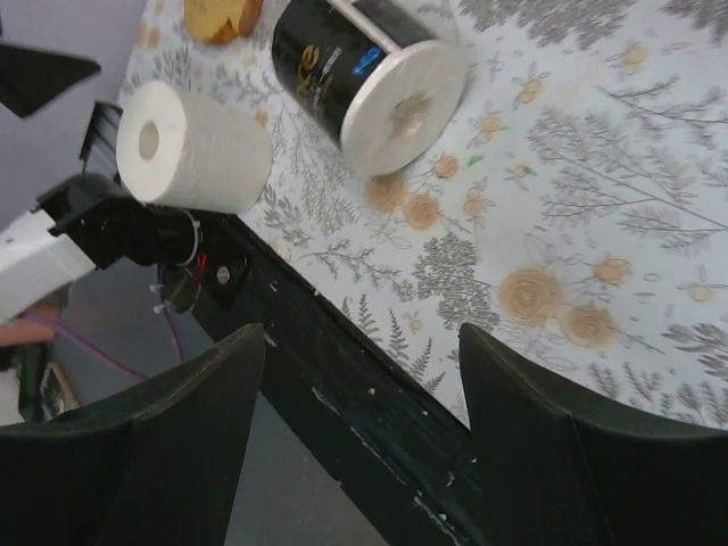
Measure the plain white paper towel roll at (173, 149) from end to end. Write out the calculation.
Physical size ≈ 14.4 cm
Endpoints: (120, 130), (265, 183)
Apparent size = √((265 - 120)² + (183 - 130)²) = 154 px
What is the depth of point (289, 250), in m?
0.44
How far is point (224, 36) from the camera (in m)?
0.47
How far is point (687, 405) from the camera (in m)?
0.26
